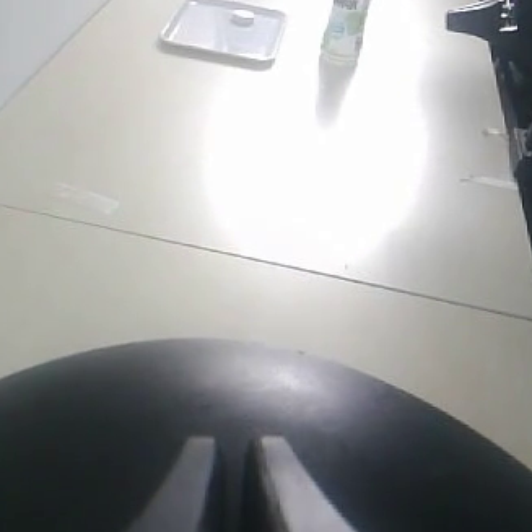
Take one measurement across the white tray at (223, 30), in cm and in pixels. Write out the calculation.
Physical size ≈ 17.7 cm
Edges: (169, 20), (280, 42)
Size in pixels = √((280 − 169)² + (42 − 20)²) = 113 px
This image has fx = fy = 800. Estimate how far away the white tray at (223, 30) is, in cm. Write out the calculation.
Depth = focal length × physical size / size in pixels = 800 × 17.7 / 113 = 125.3 cm
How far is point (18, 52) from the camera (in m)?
0.98
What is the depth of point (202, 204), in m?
0.89
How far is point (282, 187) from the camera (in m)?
0.93
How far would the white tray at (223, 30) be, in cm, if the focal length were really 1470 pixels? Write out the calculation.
Depth = focal length × physical size / size in pixels = 1470 × 17.7 / 113 = 230.3 cm
